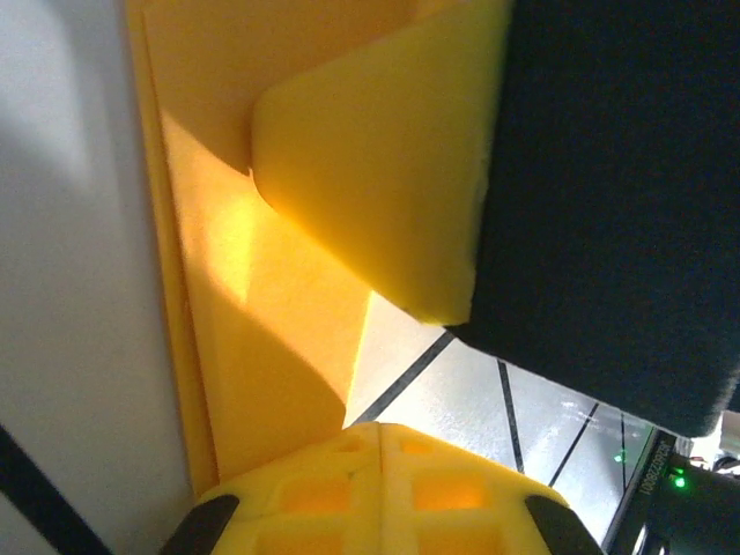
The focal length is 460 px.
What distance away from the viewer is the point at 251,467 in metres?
0.08

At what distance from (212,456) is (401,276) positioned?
45 millimetres

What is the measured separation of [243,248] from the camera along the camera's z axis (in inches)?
2.76

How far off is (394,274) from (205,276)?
0.101ft

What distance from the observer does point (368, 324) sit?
0.09 m

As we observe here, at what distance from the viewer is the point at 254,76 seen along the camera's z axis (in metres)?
0.07

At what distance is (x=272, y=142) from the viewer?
62 mm

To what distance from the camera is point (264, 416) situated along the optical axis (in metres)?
0.08

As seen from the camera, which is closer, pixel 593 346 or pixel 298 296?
pixel 593 346

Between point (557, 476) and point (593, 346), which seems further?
point (557, 476)

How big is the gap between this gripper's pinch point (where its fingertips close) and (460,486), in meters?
0.03

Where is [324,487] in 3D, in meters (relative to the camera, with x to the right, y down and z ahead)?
(-0.007, 0.032, 0.071)

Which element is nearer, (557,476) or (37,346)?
(37,346)

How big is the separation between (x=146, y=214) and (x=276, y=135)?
0.066ft

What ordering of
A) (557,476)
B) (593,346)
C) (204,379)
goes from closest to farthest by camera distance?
1. (593,346)
2. (204,379)
3. (557,476)

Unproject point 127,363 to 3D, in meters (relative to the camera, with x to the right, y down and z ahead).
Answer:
(-0.032, 0.011, 0.061)

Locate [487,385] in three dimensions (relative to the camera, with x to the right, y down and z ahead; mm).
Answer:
(35, 31, 132)

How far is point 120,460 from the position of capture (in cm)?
6.2

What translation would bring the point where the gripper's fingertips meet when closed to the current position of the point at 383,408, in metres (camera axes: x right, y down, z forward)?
(0.002, -0.006, 0.007)

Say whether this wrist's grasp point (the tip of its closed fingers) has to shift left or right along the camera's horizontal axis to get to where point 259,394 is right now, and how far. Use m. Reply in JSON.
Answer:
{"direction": "left", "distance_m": 0.020}

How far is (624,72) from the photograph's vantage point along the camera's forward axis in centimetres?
3.6

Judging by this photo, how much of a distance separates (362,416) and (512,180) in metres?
0.07

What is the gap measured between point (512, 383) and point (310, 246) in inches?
3.68

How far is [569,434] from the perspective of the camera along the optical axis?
18.8 centimetres

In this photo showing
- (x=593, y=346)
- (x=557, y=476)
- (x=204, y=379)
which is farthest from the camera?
(x=557, y=476)

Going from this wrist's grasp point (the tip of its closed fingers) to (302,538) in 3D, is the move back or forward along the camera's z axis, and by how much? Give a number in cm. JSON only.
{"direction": "back", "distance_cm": 3.4}

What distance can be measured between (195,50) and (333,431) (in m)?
0.07
